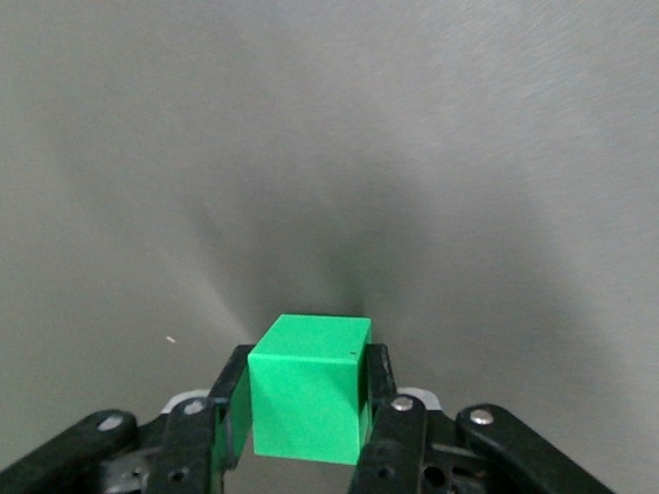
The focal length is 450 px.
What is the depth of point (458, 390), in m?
0.169
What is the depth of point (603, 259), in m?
0.149
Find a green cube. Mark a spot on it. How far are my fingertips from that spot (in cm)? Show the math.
Where the fingertips would meet: at (311, 389), depth ≈ 16.4 cm
Green cube: at (309, 394), depth ≈ 13.5 cm
Forward = object depth - fingertip depth = 13.5 - 16.4 = -2.9 cm
Right of the fingertips ≈ 0.1 cm
Down from the fingertips ≈ -1.0 cm
Distance = sqrt(forward^2 + right^2 + down^2) = sqrt((-2.9)^2 + 0.1^2 + (-1.0)^2) = 3.1 cm
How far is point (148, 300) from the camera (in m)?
0.200
